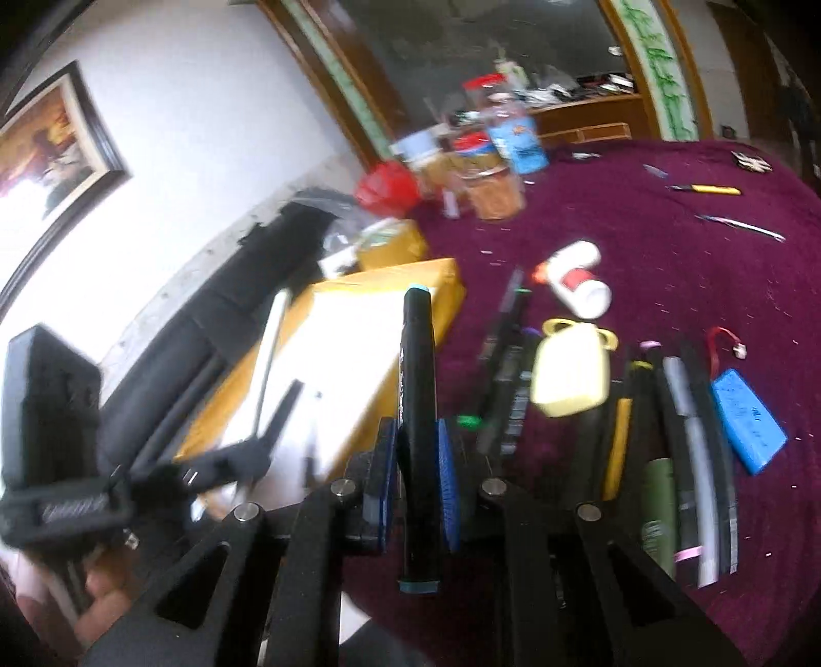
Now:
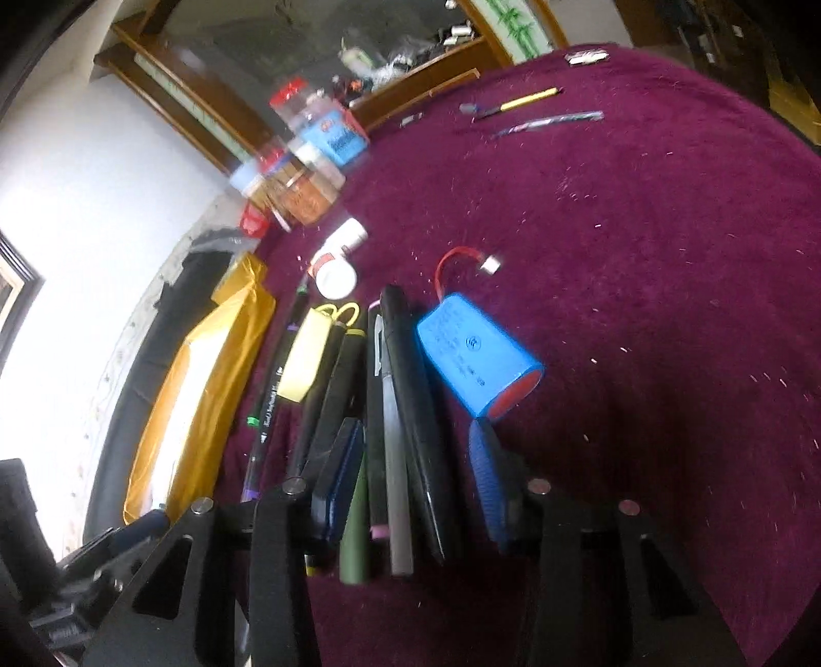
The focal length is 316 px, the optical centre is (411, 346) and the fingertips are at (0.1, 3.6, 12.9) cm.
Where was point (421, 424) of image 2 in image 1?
[730, 470]
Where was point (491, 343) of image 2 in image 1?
[765, 417]
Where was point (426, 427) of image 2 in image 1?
[732, 473]
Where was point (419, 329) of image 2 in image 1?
[716, 387]
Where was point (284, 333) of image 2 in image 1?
[505, 330]
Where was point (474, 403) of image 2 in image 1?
[760, 458]
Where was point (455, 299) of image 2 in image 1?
[734, 374]
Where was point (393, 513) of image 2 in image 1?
[708, 538]
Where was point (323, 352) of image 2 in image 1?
[604, 372]
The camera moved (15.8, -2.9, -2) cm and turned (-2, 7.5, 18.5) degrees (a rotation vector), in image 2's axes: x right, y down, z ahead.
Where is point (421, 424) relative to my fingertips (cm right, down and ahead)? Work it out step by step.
Match in image 1: (730, 470)
Lens distortion: too large to triangulate
Estimated depth ≈ 13.4 cm
Right of the camera = (x - centre x) * depth / focal length = (421 - 411) * 13.4 / 316 = 0.4 cm
Down from the camera = (y - centre y) * depth / focal length = (424 - 346) * 13.4 / 316 = 3.3 cm
From the fingertips = (right, down, depth) - fingertips = (0.4, 3.3, 13.4) - (0.1, 3.6, 12.9) = (0.3, -0.3, 0.5) cm
Is that point where the fingertips would close? maybe
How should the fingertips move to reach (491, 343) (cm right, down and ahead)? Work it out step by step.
Match in image 1: (765, 417)
Lens distortion: too large to triangulate
Estimated depth ≈ 13.6 cm
Right of the camera = (x - centre x) * depth / focal length = (491 - 411) * 13.6 / 316 = 3.4 cm
Down from the camera = (y - centre y) * depth / focal length = (343 - 346) * 13.6 / 316 = -0.1 cm
From the fingertips = (right, down, depth) - fingertips = (3.4, -0.1, 13.6) - (0.1, 3.6, 12.9) = (3.3, -3.7, 0.7) cm
Is that point where the fingertips would close? no
